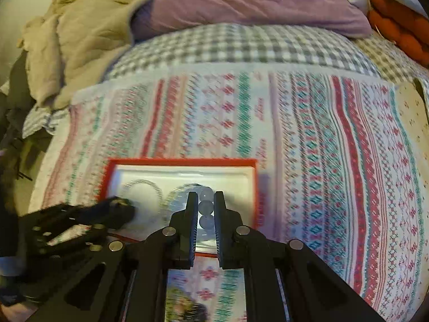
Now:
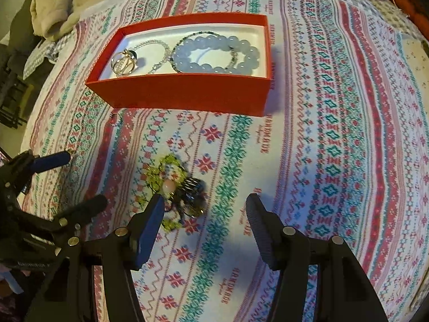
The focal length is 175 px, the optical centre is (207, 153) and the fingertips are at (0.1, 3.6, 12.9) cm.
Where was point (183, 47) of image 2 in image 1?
[176, 202]
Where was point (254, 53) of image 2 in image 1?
[243, 202]
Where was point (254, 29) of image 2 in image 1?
[243, 173]
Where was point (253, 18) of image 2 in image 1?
[242, 161]
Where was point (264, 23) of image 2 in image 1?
[253, 164]
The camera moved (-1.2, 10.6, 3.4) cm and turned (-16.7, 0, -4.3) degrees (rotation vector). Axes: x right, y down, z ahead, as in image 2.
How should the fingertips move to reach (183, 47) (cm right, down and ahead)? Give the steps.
Same point in image 1: (176, 202)
Lens distortion: too large to triangulate
Depth ~ 15.7 cm
Right of the camera ~ -2.5 cm
Down from the camera ~ -11.0 cm
From the fingertips = (right, down, depth) - fingertips = (-2.5, -11.0, 15.7) - (0.1, 3.6, 12.9) = (-2.6, -14.6, 2.8) cm
Between the fingers? no
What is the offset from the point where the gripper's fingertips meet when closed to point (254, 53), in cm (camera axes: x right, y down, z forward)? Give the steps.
Same point in image 1: (243, 202)
Lens distortion: too large to triangulate
Depth ~ 14.4 cm
Right of the camera ~ 4.5 cm
Down from the camera ~ -9.6 cm
From the fingertips = (right, down, depth) - fingertips = (4.5, -9.6, 14.4) - (0.1, 3.6, 12.9) = (4.4, -13.2, 1.5) cm
Between the fingers? no
